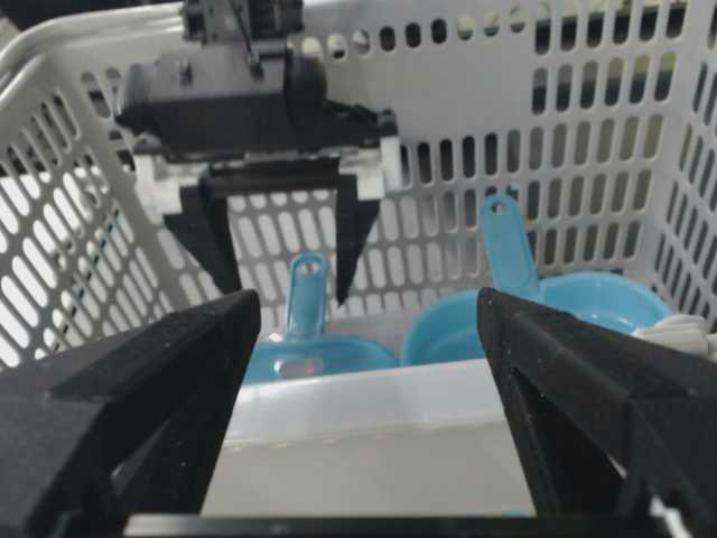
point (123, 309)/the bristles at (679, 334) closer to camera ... the bristles at (679, 334)
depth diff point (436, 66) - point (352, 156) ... 94 mm
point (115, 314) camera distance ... 483 mm
